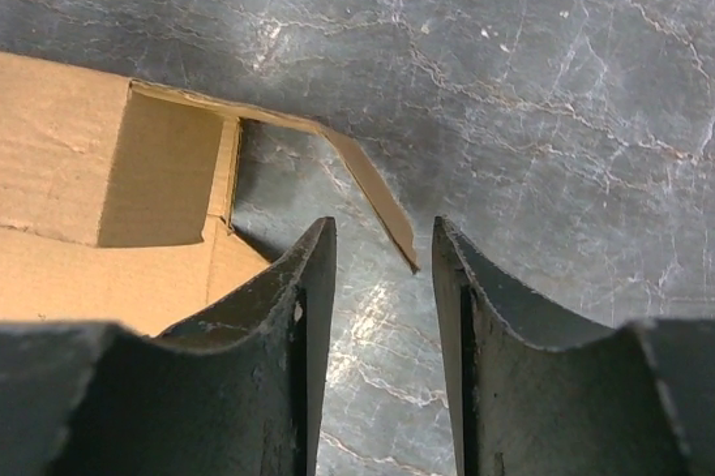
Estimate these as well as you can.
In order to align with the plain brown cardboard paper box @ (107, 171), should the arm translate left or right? Left.
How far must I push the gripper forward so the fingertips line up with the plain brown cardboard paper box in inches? 0.4 inches.
